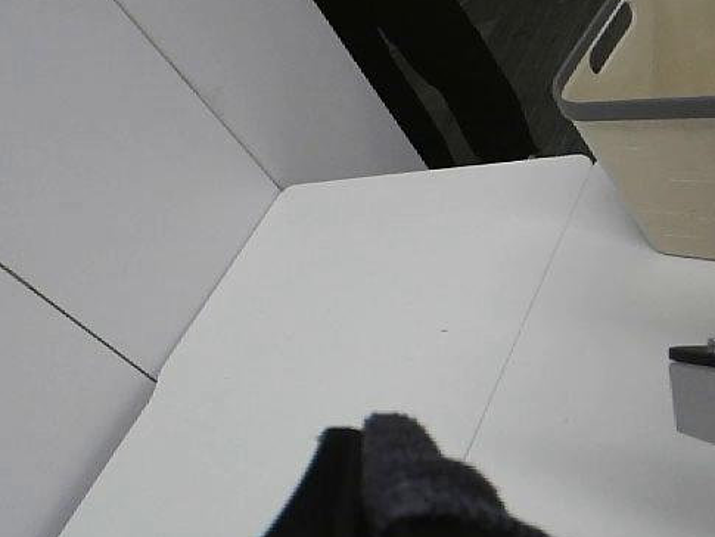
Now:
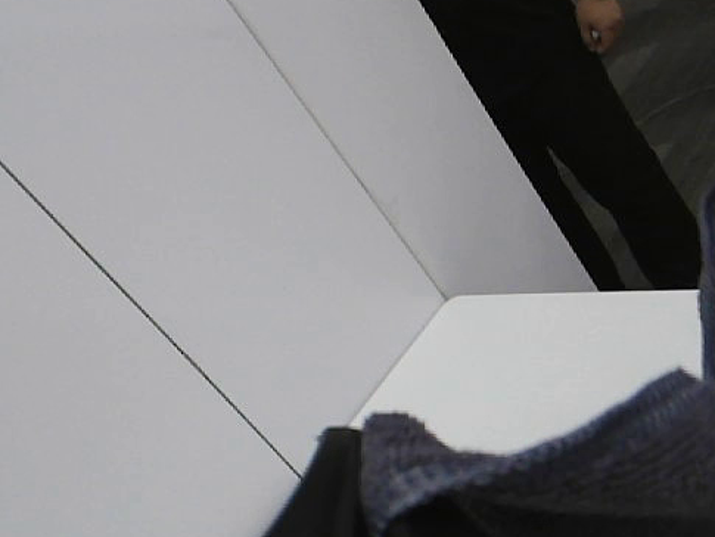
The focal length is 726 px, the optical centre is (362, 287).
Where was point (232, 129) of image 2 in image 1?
[25, 19]
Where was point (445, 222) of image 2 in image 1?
[274, 111]
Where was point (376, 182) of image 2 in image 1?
[196, 72]
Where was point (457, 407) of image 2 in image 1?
[298, 294]
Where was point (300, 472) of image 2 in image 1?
[149, 374]
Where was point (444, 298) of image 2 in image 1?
[279, 189]
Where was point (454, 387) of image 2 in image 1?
[295, 275]
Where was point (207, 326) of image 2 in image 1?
[27, 238]
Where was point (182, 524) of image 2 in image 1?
[30, 439]
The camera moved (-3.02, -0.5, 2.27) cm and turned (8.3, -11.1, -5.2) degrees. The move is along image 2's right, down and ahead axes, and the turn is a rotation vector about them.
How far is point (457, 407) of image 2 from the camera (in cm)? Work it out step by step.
In image 1: (298, 294)
Lens distortion: small
Corrected for the turn = (298, 294) rotated by (-8.3, 11.1, 5.2) degrees = (434, 401)
Disparity in x = 434 − 457 = -23 px
Pixels from centre = 434 − 362 = 72 px
Depth = (focal length × move right − pixels from centre × move ahead) ÷ disparity = (726 × (-3.02) − 72 × 2.27) ÷ (-23) = (-2192.52 − 163.44) ÷ (-23) = -2355.96 ÷ (-23) = 102.4 cm
